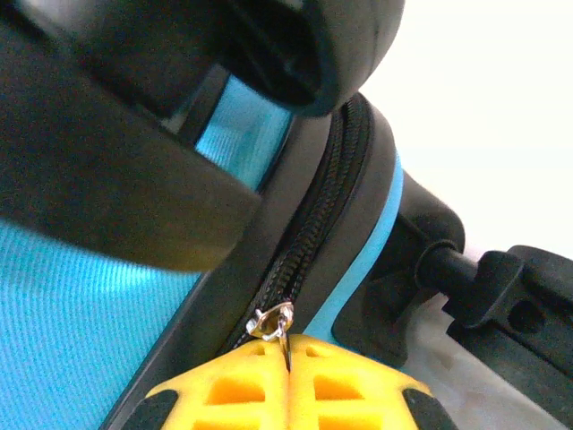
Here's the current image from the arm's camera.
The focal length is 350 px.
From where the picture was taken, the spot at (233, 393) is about 2.8 inches away.
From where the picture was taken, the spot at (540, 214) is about 6.7 inches away.
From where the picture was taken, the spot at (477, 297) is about 4.7 inches away.
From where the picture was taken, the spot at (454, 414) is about 6.1 inches away.
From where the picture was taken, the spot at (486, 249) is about 7.1 inches away.
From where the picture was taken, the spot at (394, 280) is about 5.7 inches away.
